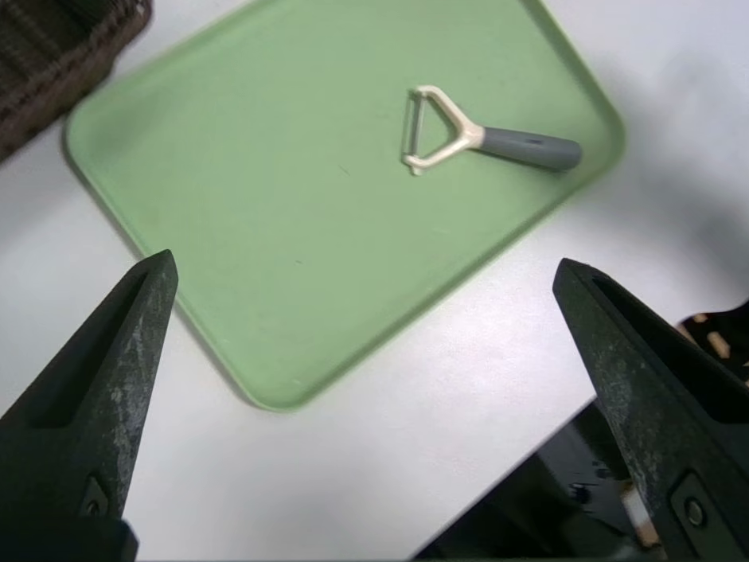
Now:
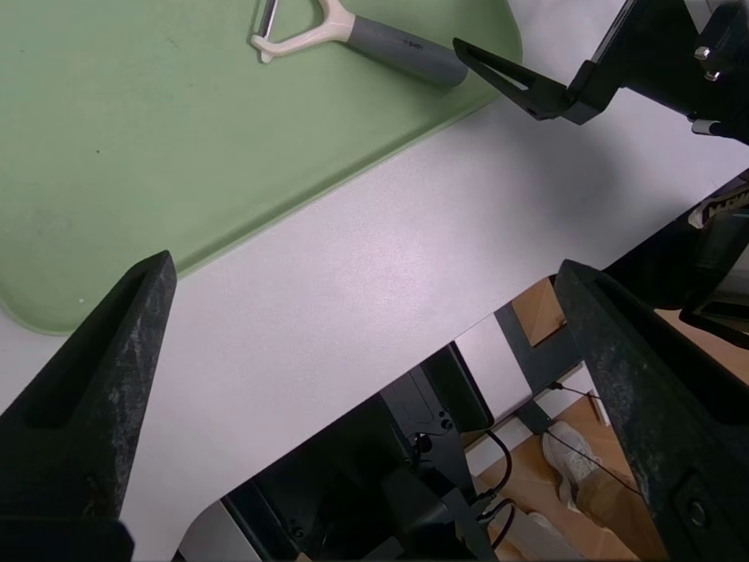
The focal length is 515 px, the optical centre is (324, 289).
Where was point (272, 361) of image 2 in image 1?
[451, 419]
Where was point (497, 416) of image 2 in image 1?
hidden
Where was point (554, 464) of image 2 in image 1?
hidden
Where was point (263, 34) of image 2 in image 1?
[412, 153]
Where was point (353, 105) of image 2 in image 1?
[489, 196]
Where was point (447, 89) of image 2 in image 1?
[565, 172]
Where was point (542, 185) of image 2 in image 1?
[662, 238]
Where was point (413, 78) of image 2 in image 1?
[534, 167]
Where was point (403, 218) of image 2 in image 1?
[544, 283]
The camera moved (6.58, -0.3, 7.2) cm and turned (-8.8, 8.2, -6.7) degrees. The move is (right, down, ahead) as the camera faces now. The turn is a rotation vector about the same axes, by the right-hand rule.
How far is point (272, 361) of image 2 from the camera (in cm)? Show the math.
Same point in image 1: (451, 419)
Lens distortion: small
With the camera's turn undone = (451, 419) rotated by (8.8, -8.2, 6.7) degrees = (362, 344)
Shift in x = 362 - 272 = 90 px
Pixels from centre = 362 - 324 = 38 px
Depth = (focal length * move right - pixels from centre * move ahead) / shift = (515 * 6.58 - 38 * 7.2) / 90 = (3388.7 - 273.6) / 90 = 3115.1 / 90 = 34.6 cm
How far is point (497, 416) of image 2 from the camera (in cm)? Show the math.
Same point in image 1: hidden, so can't triangulate
Estimated depth ≈ 51.7 cm
